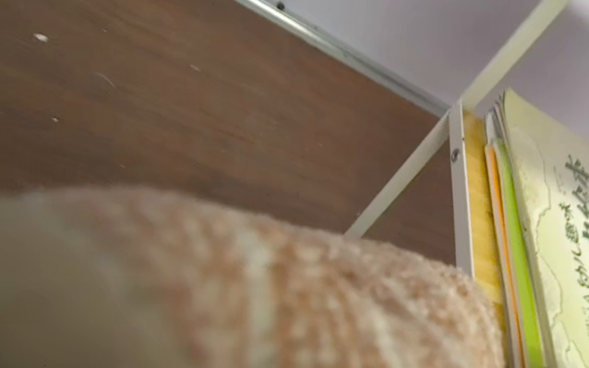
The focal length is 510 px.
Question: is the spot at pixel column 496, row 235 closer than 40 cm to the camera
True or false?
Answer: true

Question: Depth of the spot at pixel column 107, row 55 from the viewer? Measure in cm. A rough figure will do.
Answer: Estimated at 41 cm.

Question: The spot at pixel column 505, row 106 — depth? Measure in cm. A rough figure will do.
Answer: The camera is 26 cm from the spot at pixel column 505, row 106.

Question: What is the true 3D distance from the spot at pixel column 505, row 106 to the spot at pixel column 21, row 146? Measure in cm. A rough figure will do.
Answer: Straight line: 28 cm.

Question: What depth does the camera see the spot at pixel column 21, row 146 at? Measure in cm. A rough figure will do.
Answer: The spot at pixel column 21, row 146 sits about 35 cm away.

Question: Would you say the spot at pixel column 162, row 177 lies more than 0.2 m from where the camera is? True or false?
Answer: true

